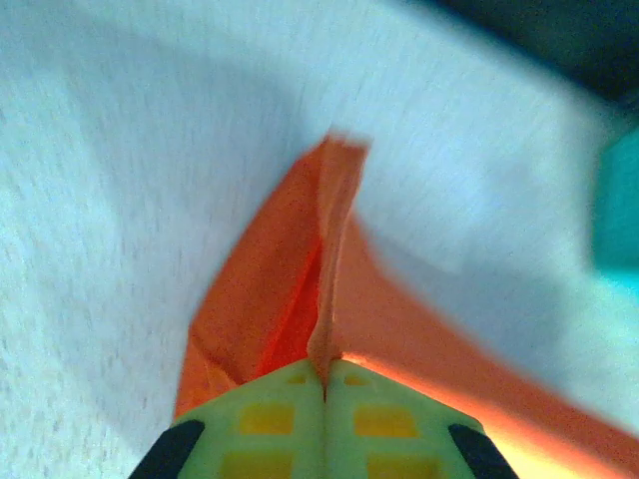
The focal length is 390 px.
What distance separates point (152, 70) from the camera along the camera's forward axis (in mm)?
309

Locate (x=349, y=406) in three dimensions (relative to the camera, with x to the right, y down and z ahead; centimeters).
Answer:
(0.5, 3.0, 6.9)

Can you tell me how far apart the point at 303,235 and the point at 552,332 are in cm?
33.6

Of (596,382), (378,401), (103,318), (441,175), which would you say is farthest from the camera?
(596,382)

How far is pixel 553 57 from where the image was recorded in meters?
0.48

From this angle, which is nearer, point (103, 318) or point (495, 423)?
point (103, 318)

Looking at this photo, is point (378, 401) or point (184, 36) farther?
point (184, 36)

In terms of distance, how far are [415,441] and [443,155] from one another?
1.316 ft

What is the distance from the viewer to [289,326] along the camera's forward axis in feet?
1.02

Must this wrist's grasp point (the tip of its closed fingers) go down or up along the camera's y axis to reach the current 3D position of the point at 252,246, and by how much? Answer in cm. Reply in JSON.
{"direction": "up", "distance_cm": 2.8}

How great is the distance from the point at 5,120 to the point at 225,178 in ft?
0.50

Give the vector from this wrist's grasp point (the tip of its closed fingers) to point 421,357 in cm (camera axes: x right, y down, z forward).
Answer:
(9.3, 7.5, 26.2)

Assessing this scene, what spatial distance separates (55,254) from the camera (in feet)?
0.88

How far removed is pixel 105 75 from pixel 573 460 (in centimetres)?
55.5

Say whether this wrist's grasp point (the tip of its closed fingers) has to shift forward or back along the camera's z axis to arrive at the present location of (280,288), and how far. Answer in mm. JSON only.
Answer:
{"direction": "forward", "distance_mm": 226}

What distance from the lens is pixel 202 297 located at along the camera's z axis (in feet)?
1.00

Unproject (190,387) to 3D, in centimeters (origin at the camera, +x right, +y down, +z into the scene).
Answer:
(-9.7, 11.1, 29.0)

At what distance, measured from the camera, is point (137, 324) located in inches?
11.15

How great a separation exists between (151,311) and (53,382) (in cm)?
7.5

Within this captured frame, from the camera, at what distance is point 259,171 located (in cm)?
33.5

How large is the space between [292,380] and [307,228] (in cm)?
26.0

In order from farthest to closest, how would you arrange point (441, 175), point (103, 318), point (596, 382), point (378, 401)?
point (596, 382)
point (441, 175)
point (103, 318)
point (378, 401)

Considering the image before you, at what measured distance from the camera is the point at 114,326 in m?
0.28

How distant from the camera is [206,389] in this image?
0.29 metres

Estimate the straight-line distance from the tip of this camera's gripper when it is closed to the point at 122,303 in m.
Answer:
0.24

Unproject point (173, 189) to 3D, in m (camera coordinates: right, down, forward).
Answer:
(-0.115, -0.039, 0.305)

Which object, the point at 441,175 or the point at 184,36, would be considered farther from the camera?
the point at 441,175
